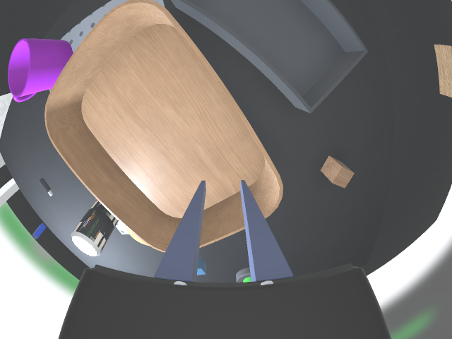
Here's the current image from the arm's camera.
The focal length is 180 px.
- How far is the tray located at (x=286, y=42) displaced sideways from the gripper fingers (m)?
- 0.085 metres to the right.
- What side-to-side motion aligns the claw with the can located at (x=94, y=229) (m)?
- 0.182 metres to the left.
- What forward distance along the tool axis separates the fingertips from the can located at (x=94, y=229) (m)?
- 0.007 metres.
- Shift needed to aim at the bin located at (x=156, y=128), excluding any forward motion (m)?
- 0.097 metres to the left; 0.014 metres up.
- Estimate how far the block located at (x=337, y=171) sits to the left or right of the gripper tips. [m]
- 0.178 metres to the right.
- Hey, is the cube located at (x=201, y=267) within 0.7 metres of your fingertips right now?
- Yes.
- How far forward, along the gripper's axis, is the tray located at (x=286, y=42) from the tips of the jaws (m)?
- 0.127 metres.
